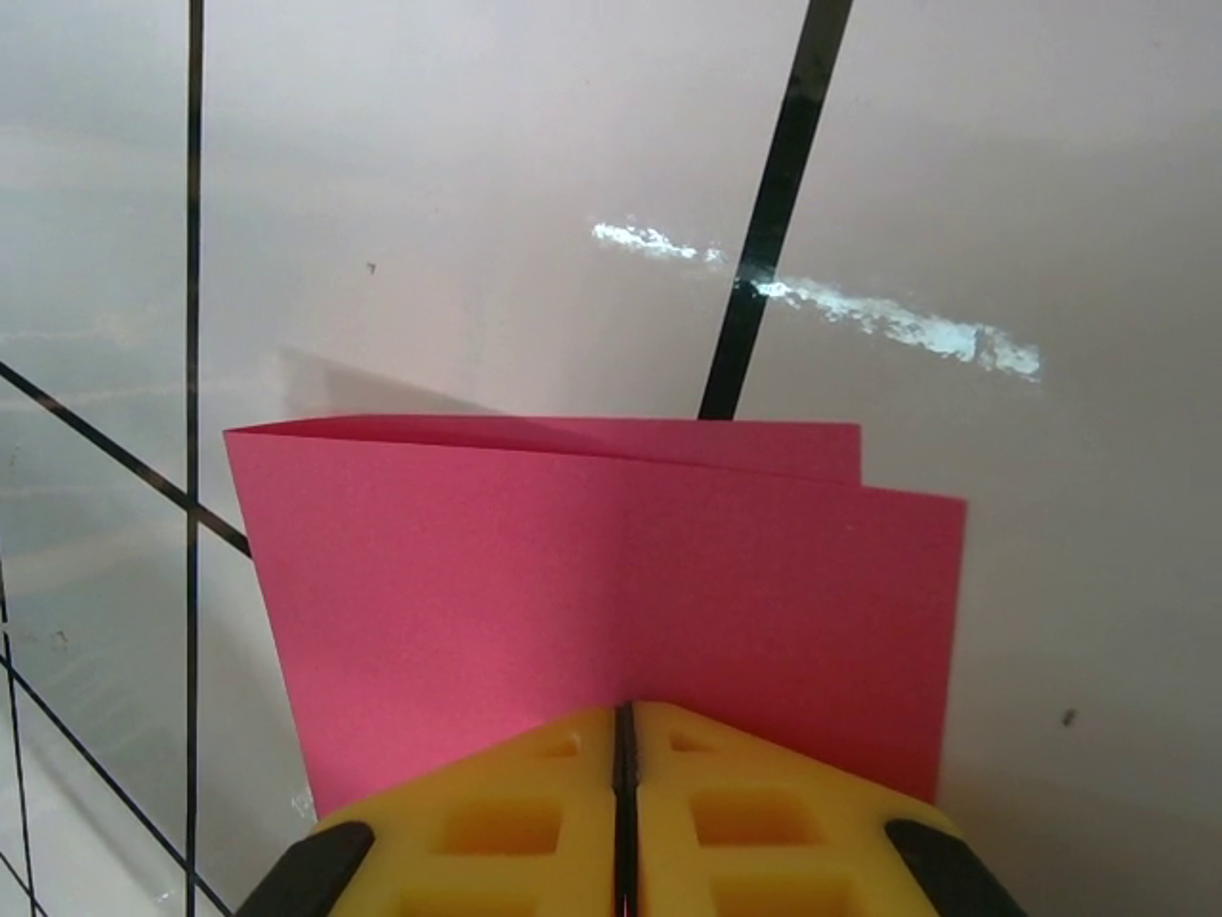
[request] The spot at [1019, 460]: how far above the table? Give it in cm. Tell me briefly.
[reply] Measured up from the table, the spot at [1019, 460] is at 0.0 cm.
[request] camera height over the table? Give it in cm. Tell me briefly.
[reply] The lens's height over the table is 7.2 cm.
